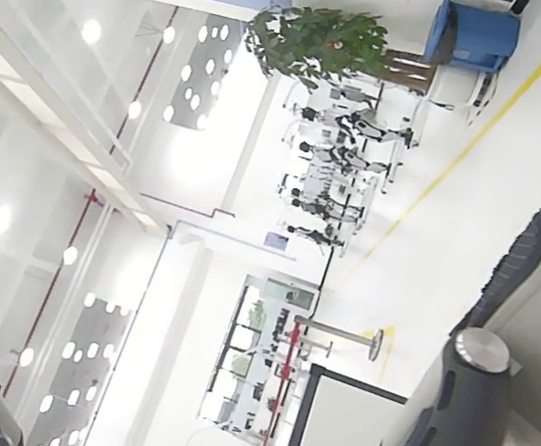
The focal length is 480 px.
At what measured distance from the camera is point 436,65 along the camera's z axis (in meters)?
3.812

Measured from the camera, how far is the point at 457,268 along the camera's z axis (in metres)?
3.323

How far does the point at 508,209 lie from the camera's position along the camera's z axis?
282.1 cm

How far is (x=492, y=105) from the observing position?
3.684 meters

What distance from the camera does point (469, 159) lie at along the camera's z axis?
3861 mm

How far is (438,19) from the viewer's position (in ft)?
11.568
